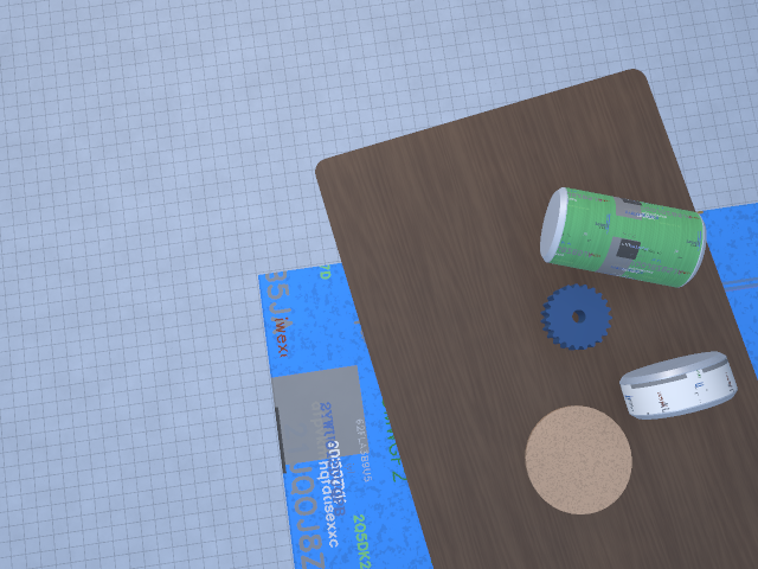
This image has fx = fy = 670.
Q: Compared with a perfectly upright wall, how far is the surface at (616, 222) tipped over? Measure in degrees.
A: 84
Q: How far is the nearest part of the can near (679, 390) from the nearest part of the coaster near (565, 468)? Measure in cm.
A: 2
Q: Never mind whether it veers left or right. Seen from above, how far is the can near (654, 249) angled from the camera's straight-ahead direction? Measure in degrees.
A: 79
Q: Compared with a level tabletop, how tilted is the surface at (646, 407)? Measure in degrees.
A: 62
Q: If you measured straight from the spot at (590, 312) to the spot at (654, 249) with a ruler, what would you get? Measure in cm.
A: 8
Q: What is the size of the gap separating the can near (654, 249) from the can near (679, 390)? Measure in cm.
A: 6
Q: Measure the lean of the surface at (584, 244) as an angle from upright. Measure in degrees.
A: 55
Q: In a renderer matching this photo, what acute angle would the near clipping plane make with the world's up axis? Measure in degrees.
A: 83
